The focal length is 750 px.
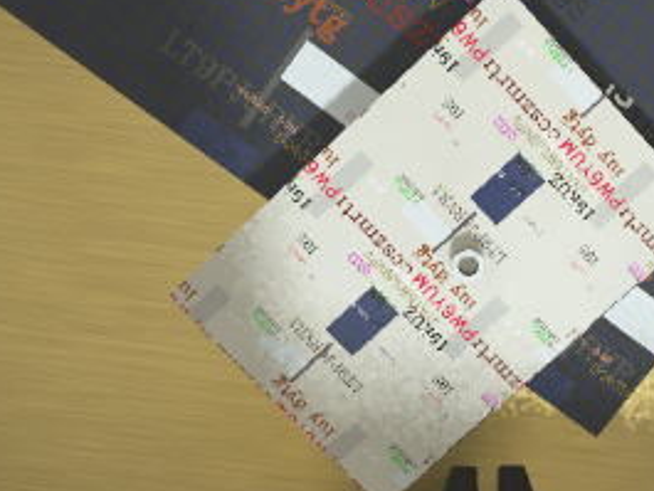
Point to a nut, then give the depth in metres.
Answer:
[467, 275], 0.315 metres

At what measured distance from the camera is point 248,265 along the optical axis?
33.8 cm

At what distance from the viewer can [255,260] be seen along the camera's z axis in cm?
33.7

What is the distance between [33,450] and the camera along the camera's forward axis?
396 mm

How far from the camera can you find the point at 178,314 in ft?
1.21

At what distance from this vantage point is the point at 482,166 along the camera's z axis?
0.31 meters

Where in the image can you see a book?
(393, 228)

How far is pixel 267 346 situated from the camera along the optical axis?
34.4 centimetres

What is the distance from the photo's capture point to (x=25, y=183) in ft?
1.21

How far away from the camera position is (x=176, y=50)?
34.1 cm
